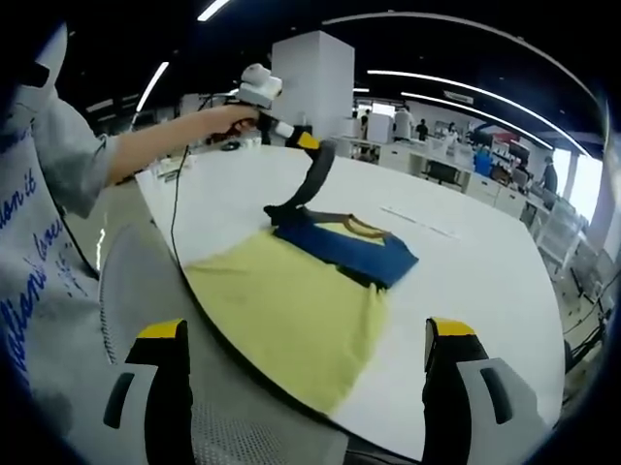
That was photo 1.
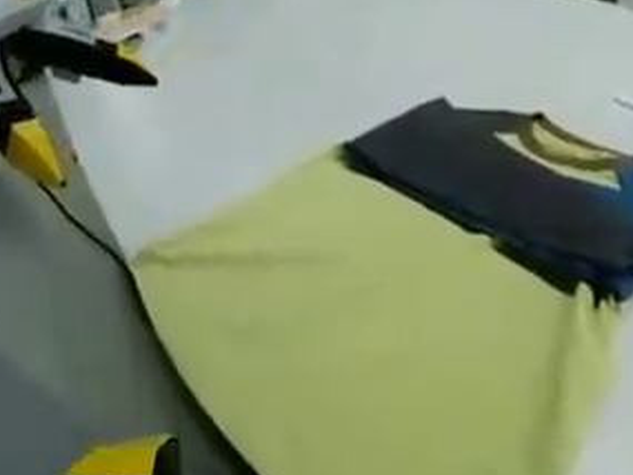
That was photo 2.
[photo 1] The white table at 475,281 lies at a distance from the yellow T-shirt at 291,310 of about 42.0 cm.
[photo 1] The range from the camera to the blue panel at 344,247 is 45.3 cm.
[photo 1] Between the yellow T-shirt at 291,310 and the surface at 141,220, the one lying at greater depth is the surface at 141,220.
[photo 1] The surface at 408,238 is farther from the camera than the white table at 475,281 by 14.9 cm.
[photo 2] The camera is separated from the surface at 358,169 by 45.7 cm.
